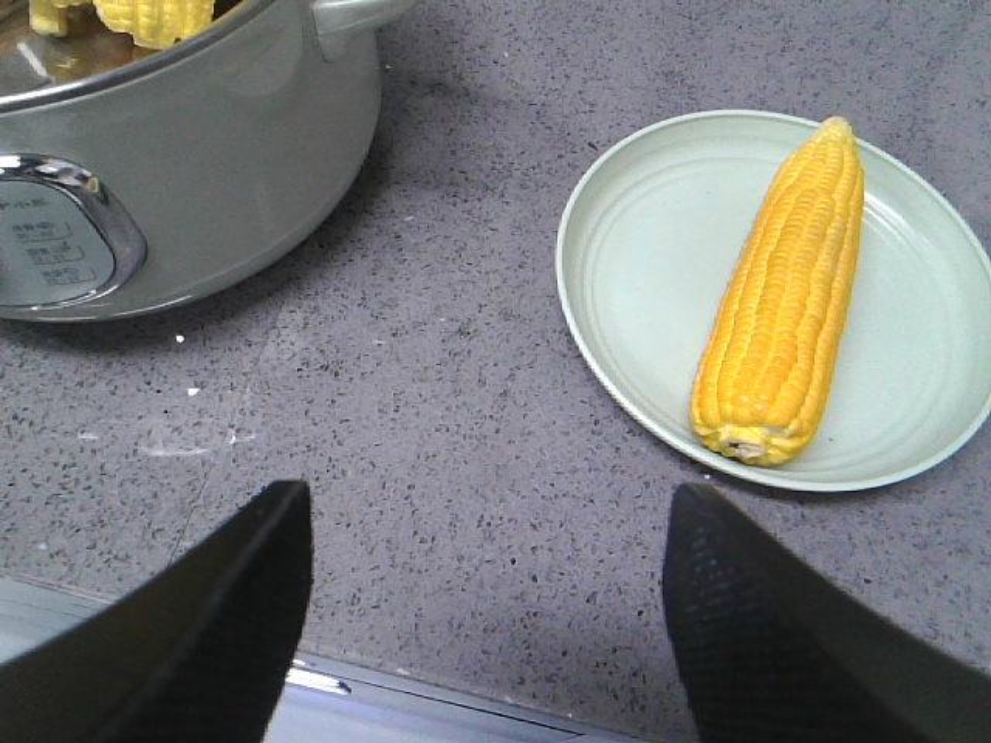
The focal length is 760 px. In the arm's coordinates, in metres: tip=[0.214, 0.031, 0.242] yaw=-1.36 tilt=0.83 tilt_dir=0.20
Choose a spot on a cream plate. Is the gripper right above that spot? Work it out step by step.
Cream plate: at (655, 223)
Going straight down, the gripper lands at: (476, 646)
Offset right in the picture ≈ 0.083 m
Offset up in the picture ≈ 0.193 m
Picture right, in the arm's axes = (cos(yaw), sin(yaw)) = (cos(-1.36), sin(-1.36)) = (0.209, -0.978)
Picture up, in the arm's axes = (-sin(yaw), cos(yaw)) = (0.978, 0.209)
Move = offset right · picture right + offset up · picture up = 0.083 · (0.209, -0.978) + 0.193 · (0.978, 0.209) = (0.206, -0.041) m
New position = tip + move = (0.214, 0.031) + (0.206, -0.041) = (0.420, -0.010) m
Distance to move = √(0.206² + (-0.041)²) = 0.210 m
Lined up (within 0.02 m)? 0.210 ≥ 0.02, so no
